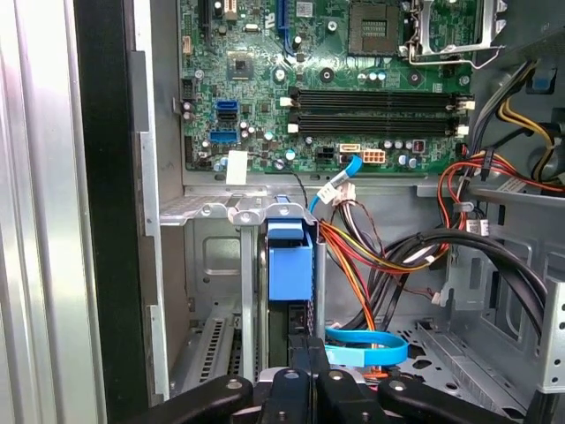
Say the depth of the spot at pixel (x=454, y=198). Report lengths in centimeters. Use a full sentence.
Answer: The spot at pixel (x=454, y=198) appears at a camera distance of 29.9 centimeters.
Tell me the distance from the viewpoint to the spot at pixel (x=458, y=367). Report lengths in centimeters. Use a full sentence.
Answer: The spot at pixel (x=458, y=367) is at a depth of 26.6 centimeters.
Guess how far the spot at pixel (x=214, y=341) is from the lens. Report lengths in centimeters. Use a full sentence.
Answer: Seen from the camera, the spot at pixel (x=214, y=341) lies at a depth of 28.3 centimeters.
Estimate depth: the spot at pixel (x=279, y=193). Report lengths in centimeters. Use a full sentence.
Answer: From the viewpoint of this photo, the spot at pixel (x=279, y=193) is 31.6 centimeters away.
